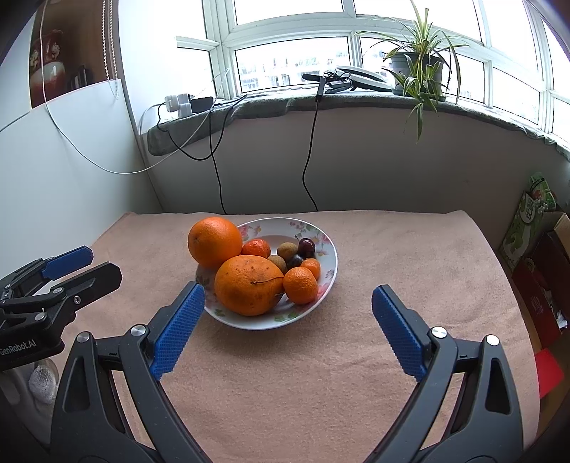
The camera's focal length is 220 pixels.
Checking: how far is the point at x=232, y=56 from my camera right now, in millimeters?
~942 millimeters
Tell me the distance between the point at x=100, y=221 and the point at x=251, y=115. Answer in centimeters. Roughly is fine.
~47 centimeters
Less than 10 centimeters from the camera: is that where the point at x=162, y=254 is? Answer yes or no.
no
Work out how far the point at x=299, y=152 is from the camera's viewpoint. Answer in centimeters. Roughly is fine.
~46 centimeters
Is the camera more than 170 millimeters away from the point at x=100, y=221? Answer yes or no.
yes
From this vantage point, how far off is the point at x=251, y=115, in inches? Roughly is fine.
~17 inches
